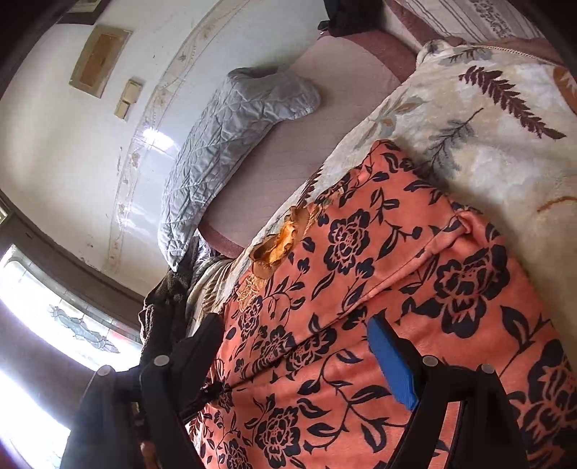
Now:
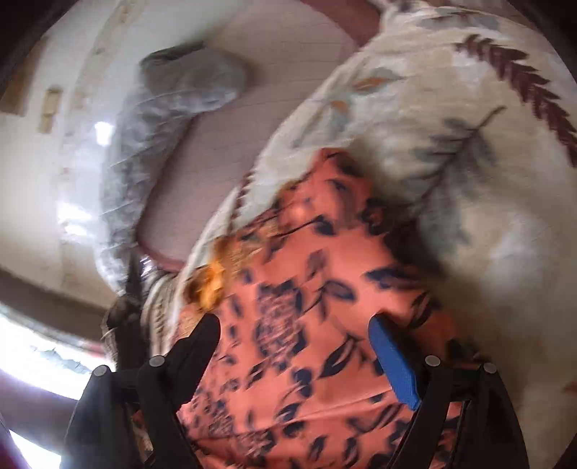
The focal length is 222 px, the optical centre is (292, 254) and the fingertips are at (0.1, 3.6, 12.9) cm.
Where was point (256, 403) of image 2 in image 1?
[322, 307]
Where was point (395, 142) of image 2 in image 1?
[420, 135]
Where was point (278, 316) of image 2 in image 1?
[348, 234]
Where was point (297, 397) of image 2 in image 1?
[362, 280]
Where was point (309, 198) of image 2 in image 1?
[369, 166]
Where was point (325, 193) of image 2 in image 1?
[380, 161]
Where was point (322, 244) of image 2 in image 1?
[380, 185]
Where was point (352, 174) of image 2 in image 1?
[396, 149]
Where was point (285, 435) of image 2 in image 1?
[346, 328]
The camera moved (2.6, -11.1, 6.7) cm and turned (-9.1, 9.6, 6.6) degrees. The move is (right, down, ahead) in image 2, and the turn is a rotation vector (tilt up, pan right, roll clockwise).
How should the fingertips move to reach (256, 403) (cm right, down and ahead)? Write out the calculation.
Match in image 1: (322, 307)
Lens distortion: too large to triangulate
Depth by eye ≈ 14.9 cm
Right of the camera ≈ -2.9 cm
Down from the camera ≈ 12.1 cm
Offset = (right, down, depth) - fingertips = (-2.9, 12.1, 14.9) - (0.1, 3.6, 12.9) = (-3.0, 8.5, 2.0) cm
Is that point where the fingertips would close? no
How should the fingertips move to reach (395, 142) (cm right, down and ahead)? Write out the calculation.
Match in image 1: (420, 135)
Lens distortion: too large to triangulate
Depth by eye ≈ 13.9 cm
Right of the camera ≈ 7.8 cm
Down from the camera ≈ -8.4 cm
Offset = (right, down, depth) - fingertips = (7.8, -8.4, 13.9) - (0.1, 3.6, 12.9) = (7.7, -12.0, 1.0) cm
Is that point where the fingertips would close? no
